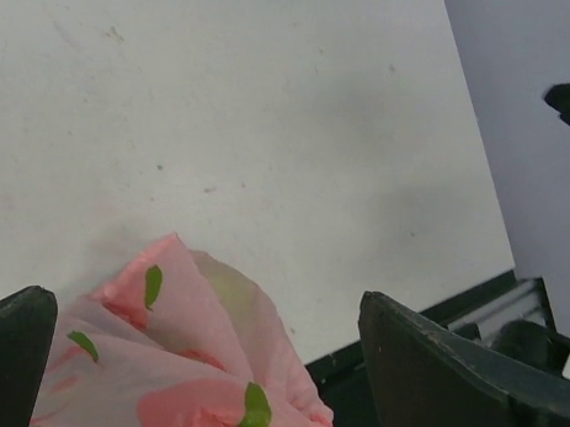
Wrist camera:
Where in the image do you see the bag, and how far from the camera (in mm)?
(196, 405), 264mm
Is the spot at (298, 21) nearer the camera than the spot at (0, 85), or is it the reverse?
the spot at (0, 85)
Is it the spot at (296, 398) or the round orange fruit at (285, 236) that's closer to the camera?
I don't see any round orange fruit in this image.
